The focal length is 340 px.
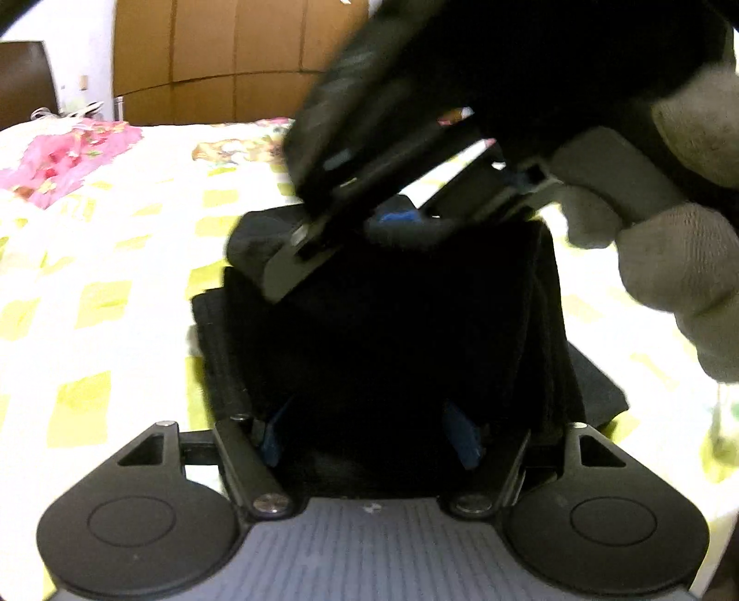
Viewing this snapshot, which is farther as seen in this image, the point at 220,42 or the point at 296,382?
the point at 220,42

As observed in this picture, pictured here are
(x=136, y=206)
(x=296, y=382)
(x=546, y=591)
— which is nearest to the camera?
(x=546, y=591)

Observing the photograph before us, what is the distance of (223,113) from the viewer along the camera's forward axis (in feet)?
5.91

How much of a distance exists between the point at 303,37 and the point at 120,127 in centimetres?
149.0

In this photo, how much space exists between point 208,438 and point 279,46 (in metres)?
2.42

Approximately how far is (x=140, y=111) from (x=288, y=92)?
1016mm

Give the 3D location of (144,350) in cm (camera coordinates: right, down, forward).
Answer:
(-16.3, 2.2, 20.8)

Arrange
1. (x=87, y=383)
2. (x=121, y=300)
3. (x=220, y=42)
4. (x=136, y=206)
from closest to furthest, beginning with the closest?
1. (x=87, y=383)
2. (x=121, y=300)
3. (x=136, y=206)
4. (x=220, y=42)

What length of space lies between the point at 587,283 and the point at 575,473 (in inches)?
14.56

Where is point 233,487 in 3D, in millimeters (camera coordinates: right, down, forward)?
(-30, 37, 65)

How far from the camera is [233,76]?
1.67 meters

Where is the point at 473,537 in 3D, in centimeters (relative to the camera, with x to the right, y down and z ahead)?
(1.7, 3.7, 4.9)

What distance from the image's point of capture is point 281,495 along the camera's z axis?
0.202ft

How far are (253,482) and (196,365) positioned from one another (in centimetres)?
16.6

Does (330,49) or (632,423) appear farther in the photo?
(330,49)

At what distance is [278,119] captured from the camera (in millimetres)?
1112

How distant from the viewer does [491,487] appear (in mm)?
63

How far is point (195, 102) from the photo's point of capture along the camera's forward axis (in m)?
1.68

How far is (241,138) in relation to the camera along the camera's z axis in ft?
2.63

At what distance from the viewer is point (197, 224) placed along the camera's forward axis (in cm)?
35.6

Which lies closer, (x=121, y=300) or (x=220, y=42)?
(x=121, y=300)

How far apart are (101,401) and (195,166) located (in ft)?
1.92

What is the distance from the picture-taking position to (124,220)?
0.37 m
